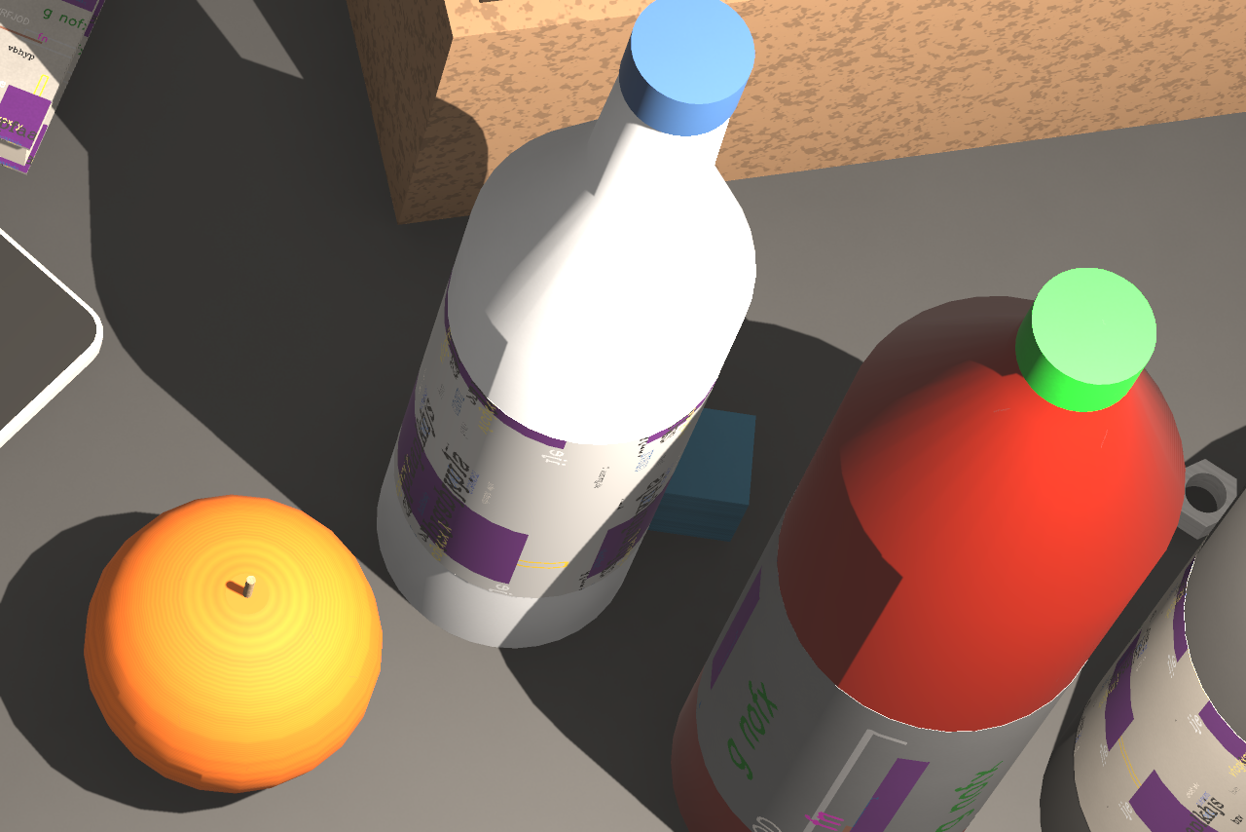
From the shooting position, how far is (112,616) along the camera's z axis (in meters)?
1.35

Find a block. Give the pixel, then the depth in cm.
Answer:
[710, 478], 143.4 cm

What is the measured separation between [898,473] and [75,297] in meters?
0.34

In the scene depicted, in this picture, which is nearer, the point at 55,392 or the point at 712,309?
the point at 712,309

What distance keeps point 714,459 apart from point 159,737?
19.1cm

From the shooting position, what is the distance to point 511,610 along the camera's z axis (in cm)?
140.6

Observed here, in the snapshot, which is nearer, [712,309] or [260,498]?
[712,309]

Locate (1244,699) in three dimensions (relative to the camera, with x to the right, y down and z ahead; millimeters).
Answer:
(160, 73, 1276)

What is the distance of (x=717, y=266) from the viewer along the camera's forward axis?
125.5cm

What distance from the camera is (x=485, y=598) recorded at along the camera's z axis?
55.19 inches

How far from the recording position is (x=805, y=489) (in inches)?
49.59

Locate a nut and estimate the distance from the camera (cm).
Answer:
(1219,490), 148.7 cm

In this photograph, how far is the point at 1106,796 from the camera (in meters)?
1.38

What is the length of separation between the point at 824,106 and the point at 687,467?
0.12 metres

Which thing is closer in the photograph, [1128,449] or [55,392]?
[1128,449]

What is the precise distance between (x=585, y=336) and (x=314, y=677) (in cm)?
15.0

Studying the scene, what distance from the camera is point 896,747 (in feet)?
4.24

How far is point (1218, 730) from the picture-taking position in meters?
1.30

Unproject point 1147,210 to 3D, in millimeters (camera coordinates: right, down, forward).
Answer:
(162, -63, 1527)
